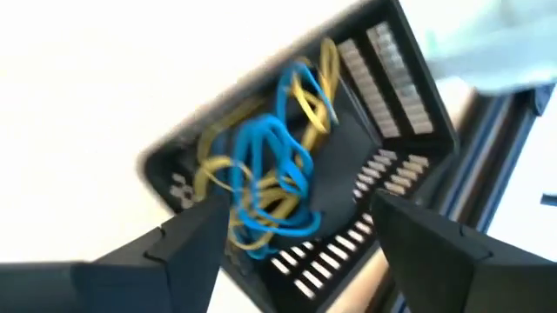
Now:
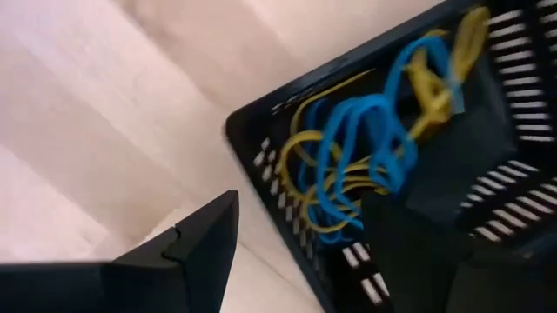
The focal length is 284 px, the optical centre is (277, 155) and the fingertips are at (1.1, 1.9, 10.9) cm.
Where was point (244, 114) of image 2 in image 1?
[155, 150]
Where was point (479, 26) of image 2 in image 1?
[333, 50]
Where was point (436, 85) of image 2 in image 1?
[313, 103]
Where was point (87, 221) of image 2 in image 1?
out of view
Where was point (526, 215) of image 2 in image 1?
[397, 190]
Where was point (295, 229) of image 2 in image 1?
[226, 251]
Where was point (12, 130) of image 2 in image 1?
out of view
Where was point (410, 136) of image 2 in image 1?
[304, 148]
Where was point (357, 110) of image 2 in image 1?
[258, 132]
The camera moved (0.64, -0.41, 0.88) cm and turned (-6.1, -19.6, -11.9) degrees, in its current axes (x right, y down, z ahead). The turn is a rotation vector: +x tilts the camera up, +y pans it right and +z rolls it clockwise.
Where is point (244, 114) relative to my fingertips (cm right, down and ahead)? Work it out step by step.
Same point in image 1: (155, 150)
Lens distortion: small
Corrected for the turn = (155, 150) rotated by (6.1, 19.6, 11.9) degrees = (264, 107)
Disparity in x = 264 − 244 = 20 px
Pixels from centre = 264 − 277 = -13 px
Depth = (focal length × move right − pixels from centre × move ahead) ÷ disparity = (284 × 0.64 − (-13) × 0.88) ÷ 20 = (181.76 − (-11.44)) ÷ 20 = 193.2 ÷ 20 = 9.7 cm
Right of the camera = (x − centre x) × depth ÷ focal length = (244 − 277) × 9.7 ÷ 284 = -1.1 cm
Down from the camera = (y − centre y) × depth ÷ focal length = (114 − 155) × 9.7 ÷ 284 = -1.4 cm
From the fingertips = (right, down, depth) − fingertips = (-1.1, -1.4, 9.7) − (1.1, 1.9, 10.9) = (-2.2, -3.3, -1.2) cm
If I closed now, would that point be between the fingertips? no
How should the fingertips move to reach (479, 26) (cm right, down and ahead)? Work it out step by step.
Same point in image 1: (333, 50)
Lens distortion: small
Corrected for the turn = (333, 50) rotated by (6.1, 19.6, 11.9) degrees = (482, 22)
Disparity in y = 22 − 26 = -4 px, too small to triangulate
Depth ≈ 14.7 cm
Right of the camera ≈ 10.6 cm
Down from the camera ≈ -6.8 cm
From the fingertips = (right, down, depth) − fingertips = (10.6, -6.8, 14.7) − (1.1, 1.9, 10.9) = (9.5, -8.7, 3.8) cm
If I closed now, would that point be between the fingertips? no
